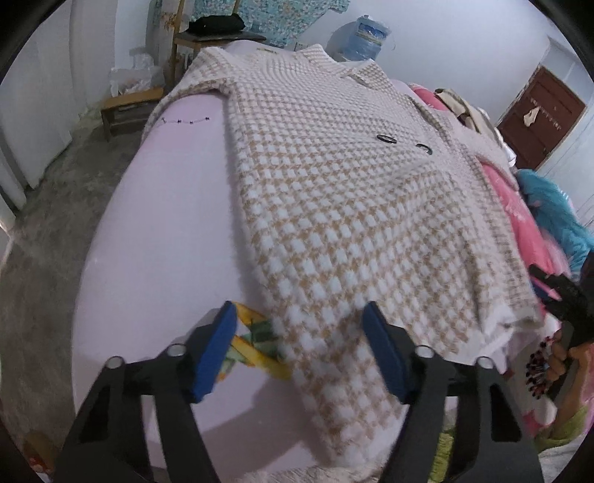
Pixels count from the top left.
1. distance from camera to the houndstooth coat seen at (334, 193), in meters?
About 0.162 m
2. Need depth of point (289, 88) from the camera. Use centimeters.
About 25.2 cm
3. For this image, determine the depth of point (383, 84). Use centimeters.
About 40.6 cm
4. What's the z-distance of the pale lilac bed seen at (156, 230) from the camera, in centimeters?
About 12.8 cm
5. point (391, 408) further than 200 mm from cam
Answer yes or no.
No
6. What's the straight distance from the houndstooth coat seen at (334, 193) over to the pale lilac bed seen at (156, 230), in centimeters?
About 12.7 cm
